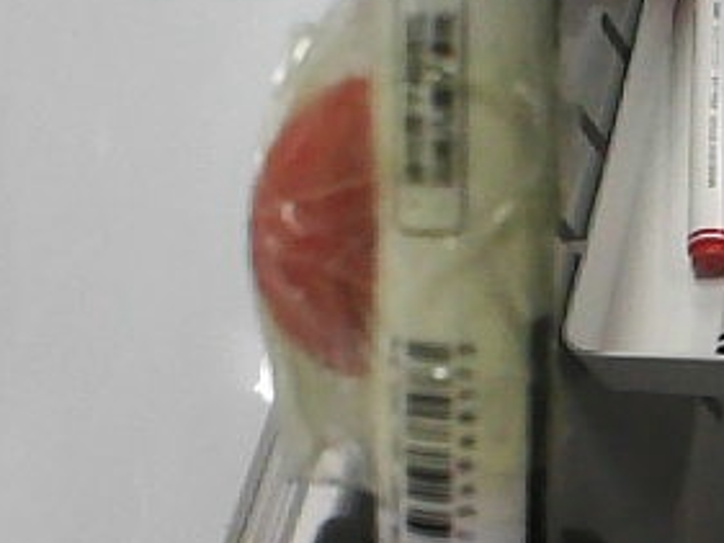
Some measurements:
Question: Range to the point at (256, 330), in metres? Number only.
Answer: 0.244

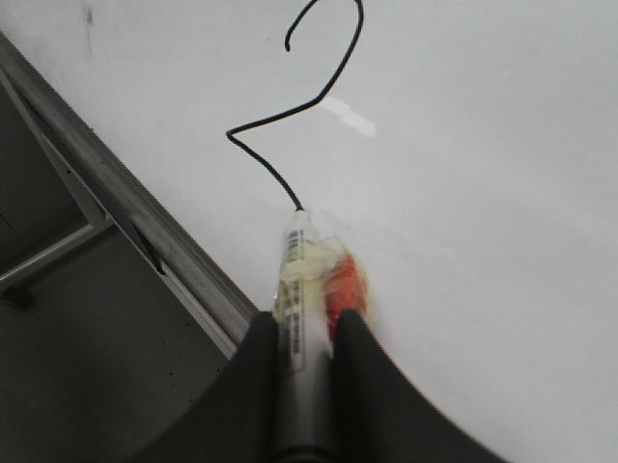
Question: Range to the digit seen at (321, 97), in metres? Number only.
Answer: 0.203

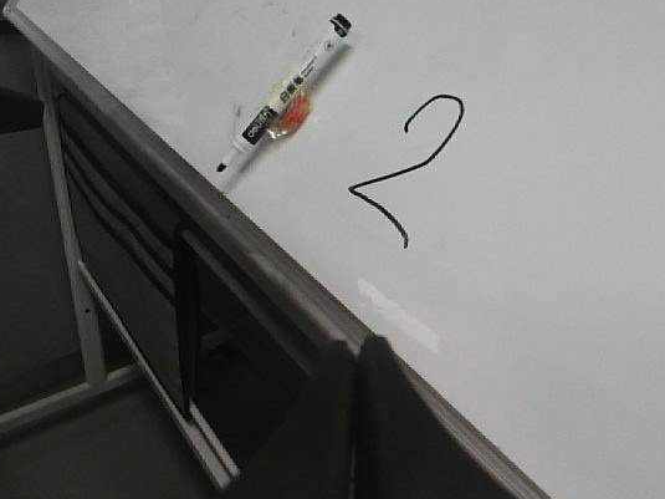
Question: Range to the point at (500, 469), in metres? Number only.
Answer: 0.270

